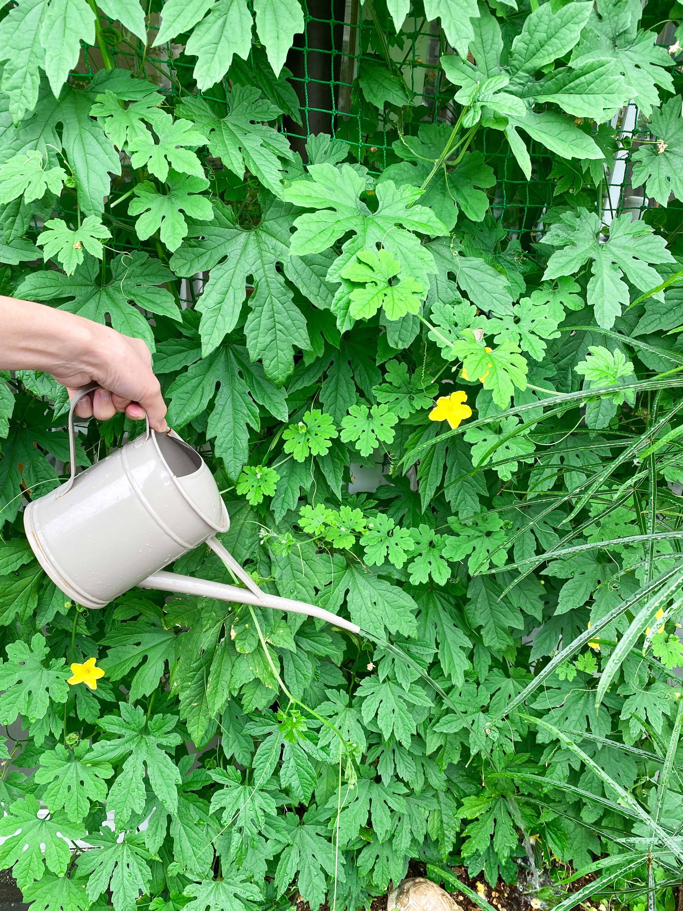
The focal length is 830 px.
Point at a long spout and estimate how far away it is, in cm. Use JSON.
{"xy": [239, 596], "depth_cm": 80.6}
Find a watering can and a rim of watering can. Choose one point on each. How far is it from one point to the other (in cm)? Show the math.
Watering can: pixel (141, 527), depth ≈ 72.2 cm
Rim of watering can: pixel (182, 489), depth ≈ 71.5 cm
Offset across the image ≈ 5.0 cm
Depth offset = 72.2 - 71.5 = 0.7 cm
Straight-line distance = sqrt(offset across the image^2 + depth offset^2) = sqrt(5.0^2 + 0.7^2) = 5.0 cm
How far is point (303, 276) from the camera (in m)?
0.782
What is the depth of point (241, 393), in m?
0.830
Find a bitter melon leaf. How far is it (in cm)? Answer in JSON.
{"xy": [230, 285], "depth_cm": 77.0}
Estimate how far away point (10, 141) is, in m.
0.728
